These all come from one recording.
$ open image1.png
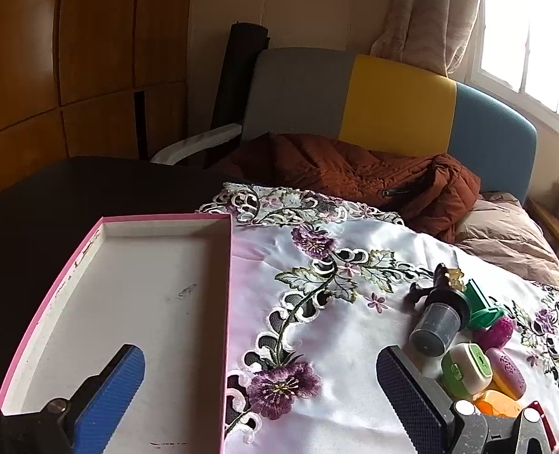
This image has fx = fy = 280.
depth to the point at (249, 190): 45.1 cm
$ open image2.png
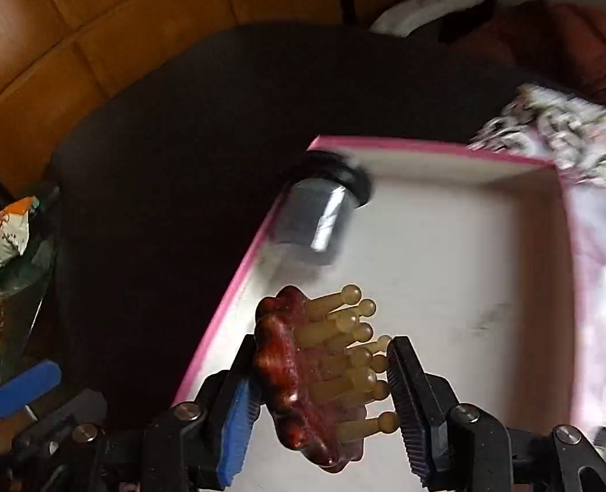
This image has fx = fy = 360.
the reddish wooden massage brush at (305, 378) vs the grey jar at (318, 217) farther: The grey jar
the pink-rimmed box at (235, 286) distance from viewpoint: 20.6 cm
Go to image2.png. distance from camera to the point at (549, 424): 12.5 cm
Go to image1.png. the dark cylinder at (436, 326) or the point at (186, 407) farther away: The dark cylinder at (436, 326)
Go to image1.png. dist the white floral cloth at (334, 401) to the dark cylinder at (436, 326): 12.0 cm
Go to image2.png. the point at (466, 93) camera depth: 31.0 cm
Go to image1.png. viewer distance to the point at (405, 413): 7.3 cm
